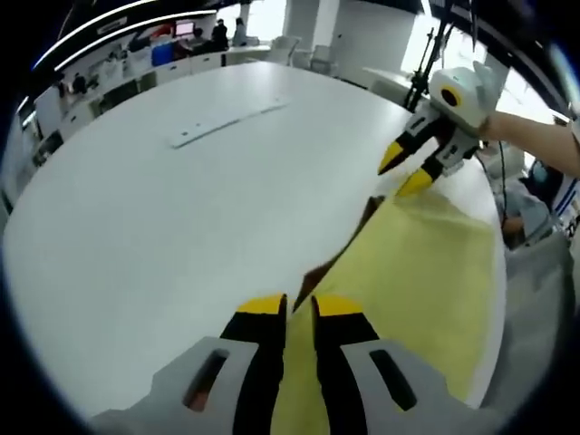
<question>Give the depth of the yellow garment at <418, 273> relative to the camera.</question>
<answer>6.2 in.</answer>
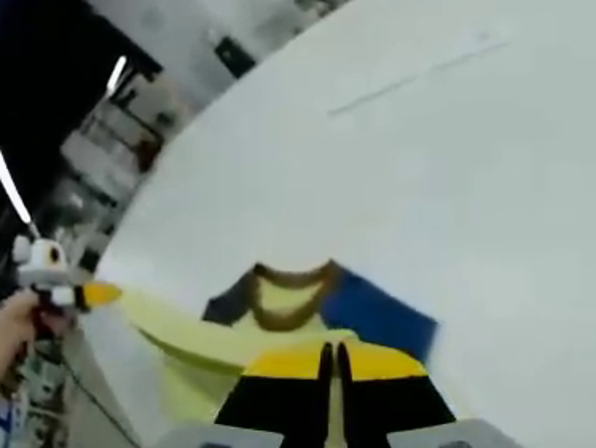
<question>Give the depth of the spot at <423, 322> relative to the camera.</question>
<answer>8.6 in.</answer>
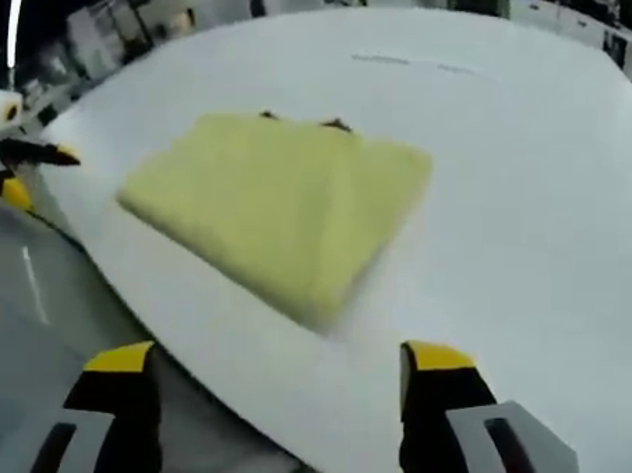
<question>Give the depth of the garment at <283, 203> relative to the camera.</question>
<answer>10.7 in.</answer>
